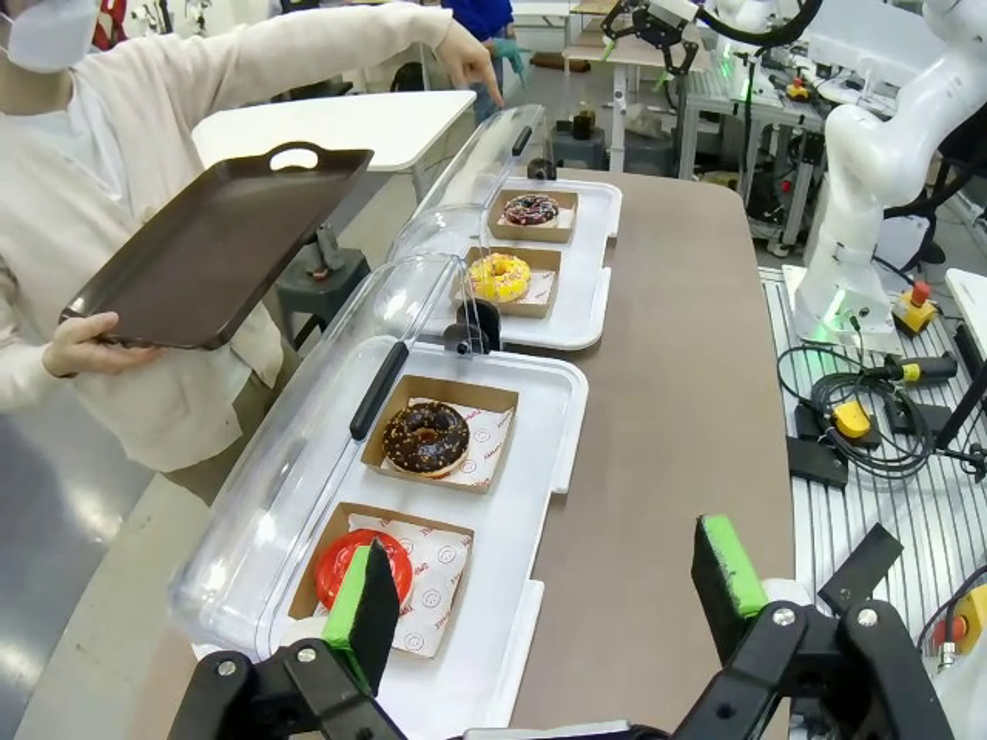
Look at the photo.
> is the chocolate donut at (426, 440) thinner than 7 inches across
yes
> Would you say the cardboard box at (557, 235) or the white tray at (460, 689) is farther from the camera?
the cardboard box
